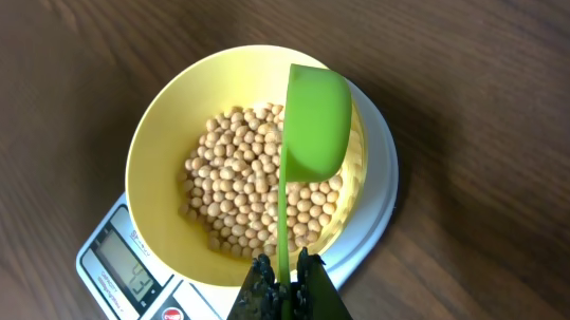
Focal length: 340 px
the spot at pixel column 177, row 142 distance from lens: 19.7 cm.
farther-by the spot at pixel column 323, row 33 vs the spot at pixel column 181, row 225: 8.5 cm.
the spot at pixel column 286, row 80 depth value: 18.6 cm.
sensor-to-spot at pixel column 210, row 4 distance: 31.2 cm.
